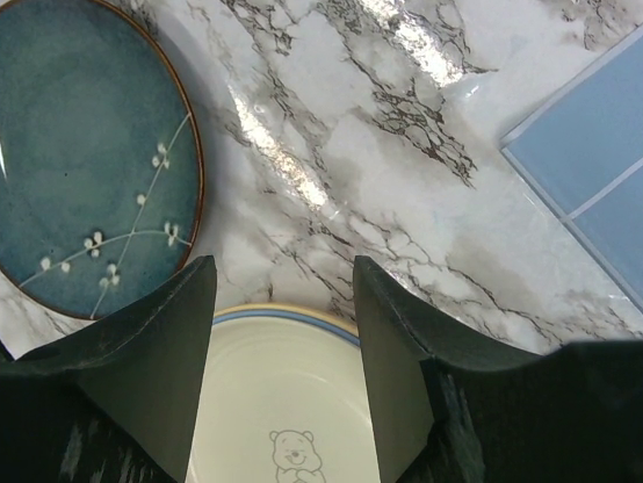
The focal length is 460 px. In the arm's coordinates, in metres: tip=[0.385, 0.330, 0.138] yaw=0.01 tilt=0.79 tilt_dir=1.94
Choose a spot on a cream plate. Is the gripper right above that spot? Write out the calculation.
Cream plate: pixel (283, 416)
Where the gripper would land: (360, 211)
Error right in the picture: about -0.043 m
Error up in the picture: about -0.127 m
Picture right, in the arm's axes = (cos(yaw), sin(yaw)) = (cos(0.01), sin(0.01)) = (1.000, 0.010)
Picture up, in the arm's axes = (-sin(yaw), cos(yaw)) = (-0.010, 1.000)
Move = error right * picture right + error up * picture up = -0.043 * (1.000, 0.010) + (-0.127) * (-0.010, 1.000) = (-0.042, -0.127) m
Target = tip + move = (0.385, 0.330) + (-0.042, -0.127) = (0.343, 0.203) m
Length of the move = sqrt((-0.042)^2 + (-0.127)^2) = 0.134 m
Lined up (within 0.02 m)? 0.134 >= 0.02, so no
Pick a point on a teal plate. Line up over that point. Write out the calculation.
Teal plate: pixel (78, 157)
Where the gripper would land: (360, 211)
Error right in the picture: about -0.195 m
Error up in the picture: about 0.031 m
Picture right, in the arm's axes = (cos(yaw), sin(yaw)) = (cos(0.01), sin(0.01)) = (1.000, 0.010)
Picture up, in the arm's axes = (-sin(yaw), cos(yaw)) = (-0.010, 1.000)
Move = error right * picture right + error up * picture up = -0.195 * (1.000, 0.010) + 0.031 * (-0.010, 1.000) = (-0.195, 0.029) m
Target = tip + move = (0.385, 0.330) + (-0.195, 0.029) = (0.190, 0.359) m
Length of the move = sqrt((-0.195)^2 + 0.029^2) = 0.197 m
Lined up before moving (within 0.02 m)? 0.197 >= 0.02, so no
